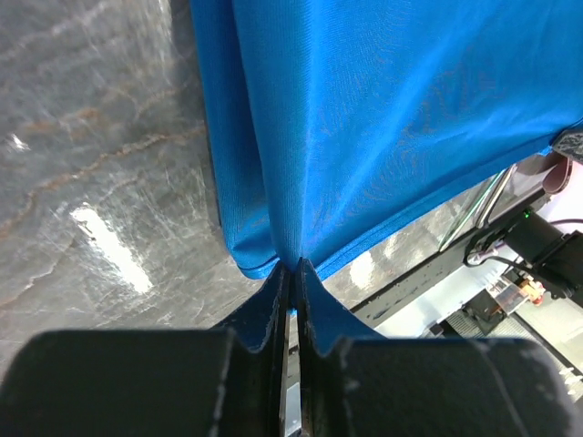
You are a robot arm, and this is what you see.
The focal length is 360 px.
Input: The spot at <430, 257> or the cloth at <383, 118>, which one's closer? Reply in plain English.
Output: The cloth at <383, 118> and the spot at <430, 257> differ in depth, and the closer of them is the cloth at <383, 118>.
